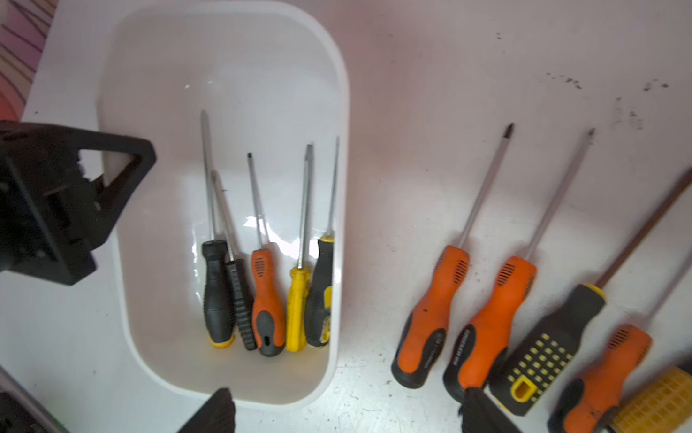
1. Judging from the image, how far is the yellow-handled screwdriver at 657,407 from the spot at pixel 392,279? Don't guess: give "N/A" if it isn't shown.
173 millimeters
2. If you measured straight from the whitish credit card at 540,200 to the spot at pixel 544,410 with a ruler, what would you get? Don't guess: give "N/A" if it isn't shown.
N/A
